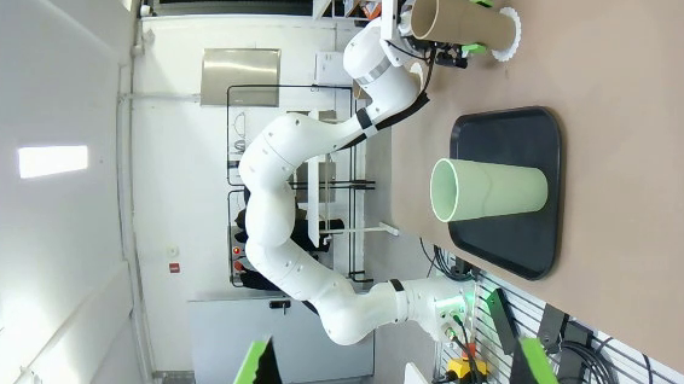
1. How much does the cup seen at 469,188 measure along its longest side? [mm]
About 173 millimeters, I think.
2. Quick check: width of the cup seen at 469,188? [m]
0.072 meters
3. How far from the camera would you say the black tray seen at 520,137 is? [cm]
Its depth is about 66.0 centimeters.
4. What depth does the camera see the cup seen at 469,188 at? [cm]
It's 55.1 centimeters away.
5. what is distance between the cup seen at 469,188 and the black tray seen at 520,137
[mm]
It's about 184 millimeters.
